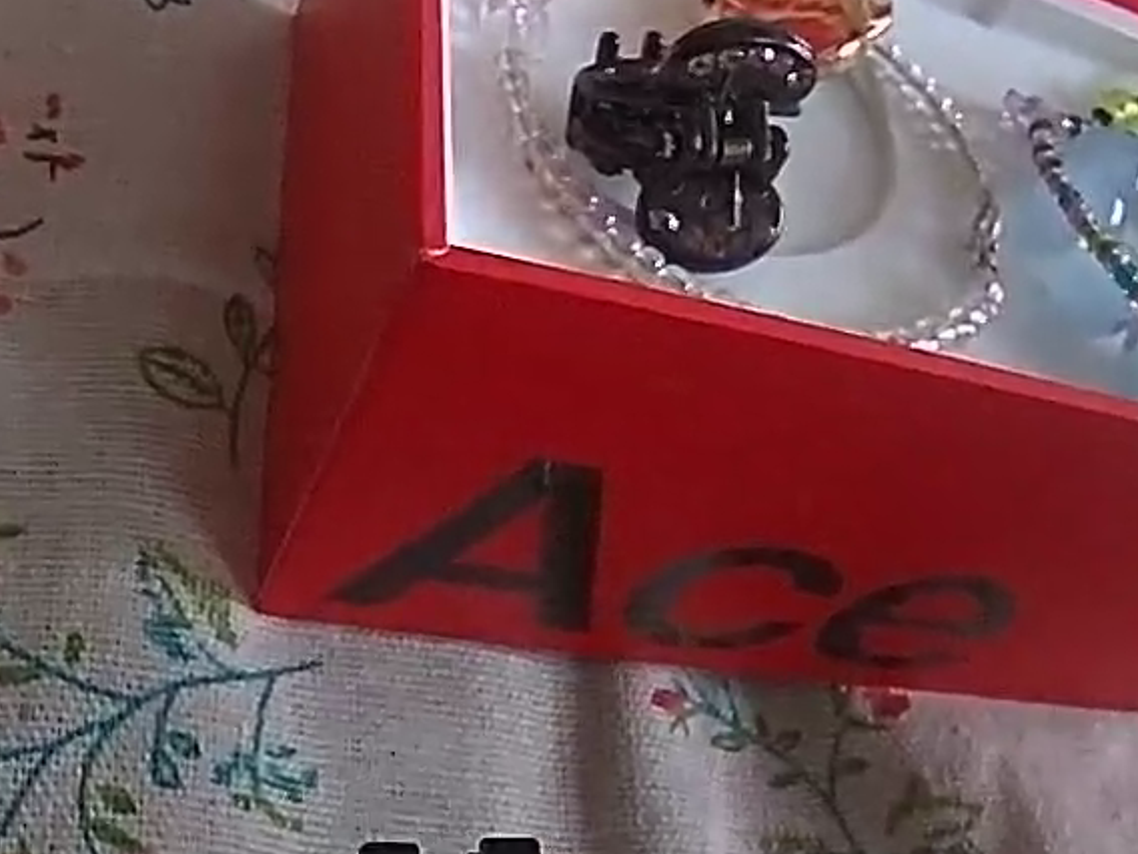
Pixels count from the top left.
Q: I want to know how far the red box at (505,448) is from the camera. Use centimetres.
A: 12.2 cm
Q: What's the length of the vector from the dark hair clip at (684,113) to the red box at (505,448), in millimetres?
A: 39 mm
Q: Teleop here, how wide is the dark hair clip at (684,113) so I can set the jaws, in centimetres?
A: 2.1 cm
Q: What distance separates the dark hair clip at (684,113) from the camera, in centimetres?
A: 13.7 cm
